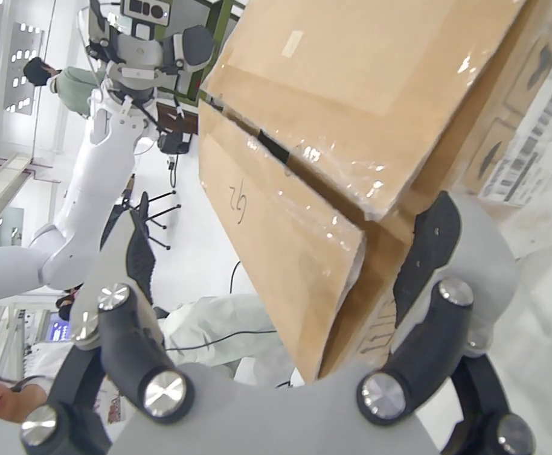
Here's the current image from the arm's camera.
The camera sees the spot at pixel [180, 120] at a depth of 2880 mm.
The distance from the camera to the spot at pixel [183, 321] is 881 mm.
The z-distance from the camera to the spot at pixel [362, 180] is 118 mm.
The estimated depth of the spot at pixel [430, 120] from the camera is 101 mm.
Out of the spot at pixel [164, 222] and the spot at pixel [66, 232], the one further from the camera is the spot at pixel [164, 222].
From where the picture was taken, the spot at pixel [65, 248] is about 503 mm away.
